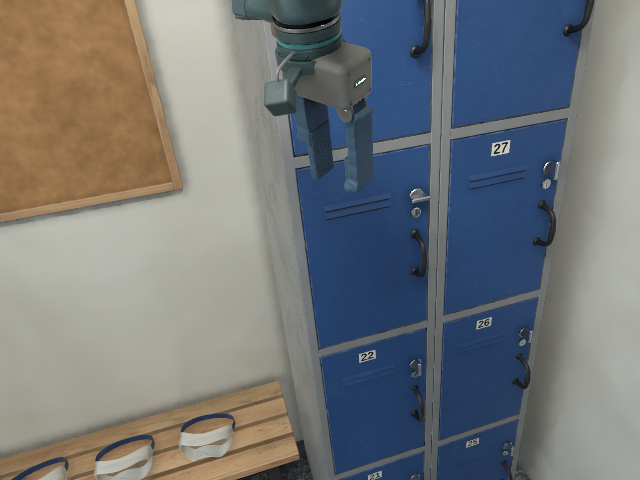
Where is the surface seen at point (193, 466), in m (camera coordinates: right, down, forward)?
(-0.373, 0.668, 1.313)

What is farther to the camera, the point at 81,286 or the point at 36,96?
the point at 81,286

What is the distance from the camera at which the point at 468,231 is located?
937mm

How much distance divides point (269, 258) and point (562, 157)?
2.694ft

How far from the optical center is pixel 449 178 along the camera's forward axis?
0.870m

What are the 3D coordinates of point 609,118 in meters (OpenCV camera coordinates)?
(0.642, -0.270, 0.988)

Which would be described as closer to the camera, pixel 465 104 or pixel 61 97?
pixel 465 104

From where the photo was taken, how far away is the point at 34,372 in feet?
4.292

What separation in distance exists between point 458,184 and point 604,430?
0.864m

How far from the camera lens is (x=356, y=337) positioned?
979mm

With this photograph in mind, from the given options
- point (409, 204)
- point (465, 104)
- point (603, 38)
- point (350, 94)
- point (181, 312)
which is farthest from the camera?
point (181, 312)

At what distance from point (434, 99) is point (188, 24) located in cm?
61.8

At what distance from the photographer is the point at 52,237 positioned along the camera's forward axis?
1157mm

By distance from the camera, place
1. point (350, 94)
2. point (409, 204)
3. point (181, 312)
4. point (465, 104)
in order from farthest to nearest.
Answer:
point (181, 312) > point (409, 204) > point (465, 104) > point (350, 94)

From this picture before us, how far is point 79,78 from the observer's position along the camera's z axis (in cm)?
100.9

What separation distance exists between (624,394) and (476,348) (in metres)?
0.392

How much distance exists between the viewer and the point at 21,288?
1.192 metres

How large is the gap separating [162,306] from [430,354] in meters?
0.785

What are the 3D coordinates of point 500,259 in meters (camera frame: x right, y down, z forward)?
(0.404, 0.044, 0.997)

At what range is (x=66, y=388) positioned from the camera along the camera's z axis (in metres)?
1.361

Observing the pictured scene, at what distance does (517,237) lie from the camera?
0.983m

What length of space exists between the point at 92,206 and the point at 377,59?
829 millimetres

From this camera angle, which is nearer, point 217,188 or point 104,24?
point 104,24
